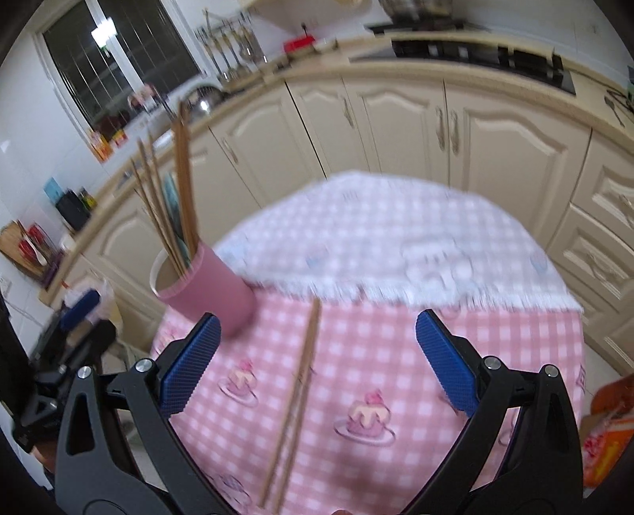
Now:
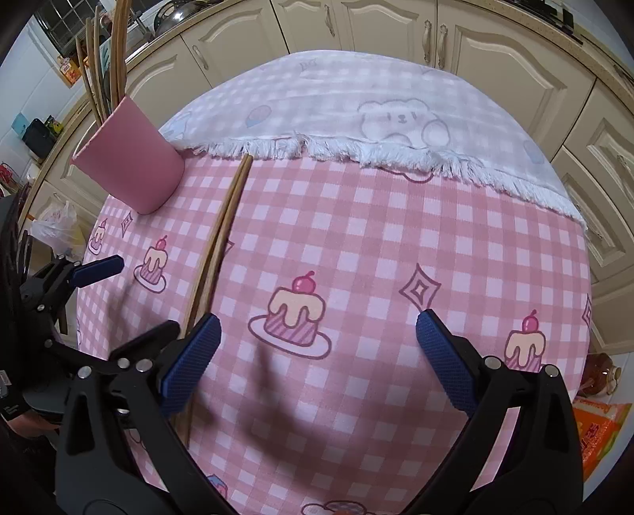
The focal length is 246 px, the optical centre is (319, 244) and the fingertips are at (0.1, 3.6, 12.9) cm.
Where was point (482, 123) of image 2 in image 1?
[497, 248]
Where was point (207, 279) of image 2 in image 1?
[298, 398]
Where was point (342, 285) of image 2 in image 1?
[401, 397]
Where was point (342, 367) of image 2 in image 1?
[402, 447]
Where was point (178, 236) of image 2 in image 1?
[263, 361]
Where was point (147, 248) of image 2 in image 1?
[231, 367]
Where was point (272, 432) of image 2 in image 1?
[352, 494]
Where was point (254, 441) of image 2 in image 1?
[338, 501]
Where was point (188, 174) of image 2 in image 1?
[261, 306]
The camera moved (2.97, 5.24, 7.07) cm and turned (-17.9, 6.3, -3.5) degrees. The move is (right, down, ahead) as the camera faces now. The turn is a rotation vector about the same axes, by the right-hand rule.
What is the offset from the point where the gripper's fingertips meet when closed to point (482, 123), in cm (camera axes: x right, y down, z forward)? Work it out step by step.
In image 1: (497, 248)
Lens distortion: too large to triangulate
Depth ≈ 16.6 cm
Right of the camera ≈ 14.8 cm
Down from the camera ≈ -11.0 cm
Offset = (right, down, depth) − fingertips = (14.8, -11.0, 16.6) − (0.1, 3.6, 12.9) = (14.7, -14.6, 3.7) cm
Between the fingers? no
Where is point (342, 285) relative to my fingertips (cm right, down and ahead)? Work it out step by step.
In image 1: (401, 397)
Lens distortion: too large to triangulate
Depth ≈ 14.7 cm
Right of the camera = (x − centre x) × depth ÷ focal length = (342 − 319) × 14.7 ÷ 246 = 1.4 cm
Down from the camera = (y − centre y) × depth ÷ focal length = (285 − 244) × 14.7 ÷ 246 = 2.4 cm
Offset = (right, down, depth) − fingertips = (1.4, 2.4, 14.7) − (0.1, 3.6, 12.9) = (1.3, -1.2, 1.8) cm
Between the fingers? no
